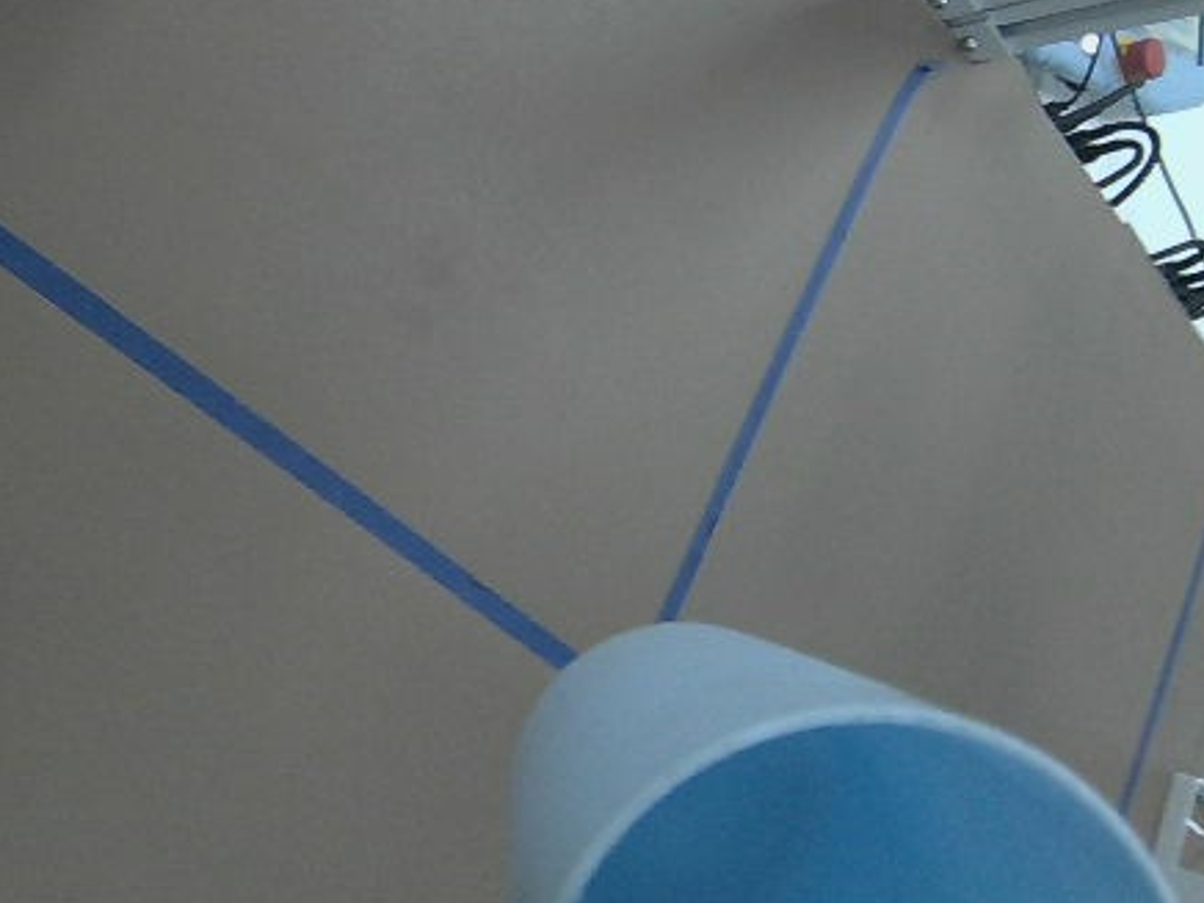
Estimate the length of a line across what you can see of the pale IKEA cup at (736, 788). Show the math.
Real size: about 9.4 cm
Edges: (515, 788), (1089, 788)
Size in pixels = 1089 - 515 = 574 px
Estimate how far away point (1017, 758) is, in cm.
21.5
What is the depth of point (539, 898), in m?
0.172
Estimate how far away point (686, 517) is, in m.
0.543
